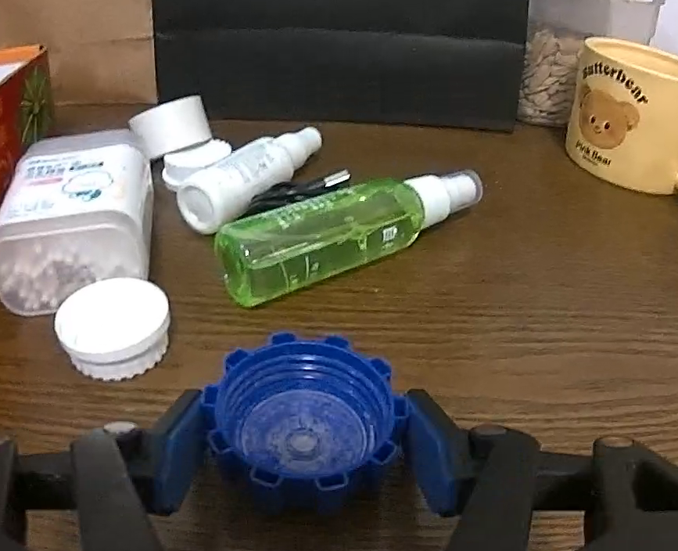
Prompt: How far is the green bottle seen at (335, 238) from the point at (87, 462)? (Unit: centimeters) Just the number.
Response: 15.7

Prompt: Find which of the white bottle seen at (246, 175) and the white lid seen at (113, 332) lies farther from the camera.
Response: white bottle

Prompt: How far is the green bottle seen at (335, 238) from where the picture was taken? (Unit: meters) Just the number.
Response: 0.228

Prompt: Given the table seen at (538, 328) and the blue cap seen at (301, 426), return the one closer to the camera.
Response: blue cap

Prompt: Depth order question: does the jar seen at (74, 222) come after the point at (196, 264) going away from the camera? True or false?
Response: False.

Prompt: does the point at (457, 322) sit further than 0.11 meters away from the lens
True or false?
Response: True.

